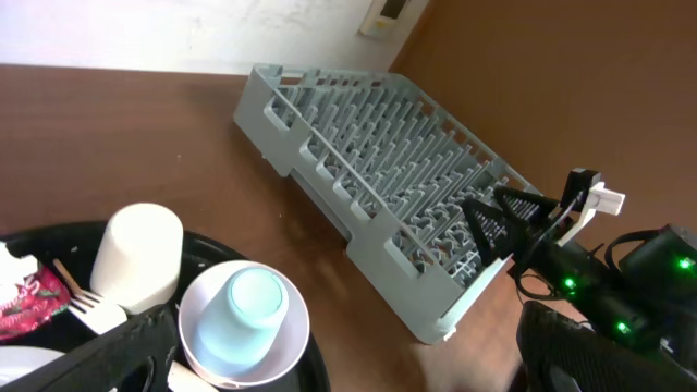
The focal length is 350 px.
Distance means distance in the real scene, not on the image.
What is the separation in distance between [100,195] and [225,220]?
13.9 centimetres

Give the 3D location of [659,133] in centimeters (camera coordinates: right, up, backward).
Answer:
(66.9, 13.7, -75.5)

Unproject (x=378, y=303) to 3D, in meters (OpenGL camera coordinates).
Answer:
(0.039, -0.144, -0.478)

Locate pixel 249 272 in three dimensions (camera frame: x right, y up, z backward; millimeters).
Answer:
(-88, -67, -311)

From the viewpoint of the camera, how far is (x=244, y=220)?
46.8 centimetres

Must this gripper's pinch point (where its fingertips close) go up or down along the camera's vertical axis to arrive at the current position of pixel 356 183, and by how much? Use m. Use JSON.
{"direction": "up", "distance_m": 0.052}

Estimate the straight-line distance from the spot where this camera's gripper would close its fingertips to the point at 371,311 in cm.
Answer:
38.7

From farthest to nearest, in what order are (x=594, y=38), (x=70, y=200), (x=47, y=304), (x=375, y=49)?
(x=375, y=49)
(x=594, y=38)
(x=70, y=200)
(x=47, y=304)

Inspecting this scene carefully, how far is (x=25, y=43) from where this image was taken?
45.8 centimetres

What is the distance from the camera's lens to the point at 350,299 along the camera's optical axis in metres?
0.460

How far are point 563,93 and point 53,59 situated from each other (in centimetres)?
100.9

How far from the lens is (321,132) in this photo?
70.4 centimetres

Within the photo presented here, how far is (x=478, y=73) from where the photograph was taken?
98.9 centimetres

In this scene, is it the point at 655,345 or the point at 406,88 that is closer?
the point at 655,345

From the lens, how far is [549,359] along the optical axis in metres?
0.082

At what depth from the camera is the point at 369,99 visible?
2.686ft

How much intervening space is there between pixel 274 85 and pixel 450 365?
19.14 inches

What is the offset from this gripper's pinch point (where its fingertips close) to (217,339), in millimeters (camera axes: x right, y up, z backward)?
(-111, -87, -203)

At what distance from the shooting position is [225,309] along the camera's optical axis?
28.9 centimetres

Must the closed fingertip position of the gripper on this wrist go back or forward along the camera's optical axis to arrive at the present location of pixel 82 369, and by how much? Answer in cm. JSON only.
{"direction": "back", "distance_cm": 3.2}

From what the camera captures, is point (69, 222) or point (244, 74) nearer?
point (69, 222)

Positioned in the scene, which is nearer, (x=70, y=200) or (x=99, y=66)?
(x=70, y=200)

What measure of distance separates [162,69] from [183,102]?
0.292 ft

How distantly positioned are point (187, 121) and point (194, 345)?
0.371 meters

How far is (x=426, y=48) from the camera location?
1.079m

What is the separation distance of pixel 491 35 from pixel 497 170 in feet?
1.311

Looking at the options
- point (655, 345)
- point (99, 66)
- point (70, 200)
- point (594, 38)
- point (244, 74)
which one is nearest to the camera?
point (655, 345)
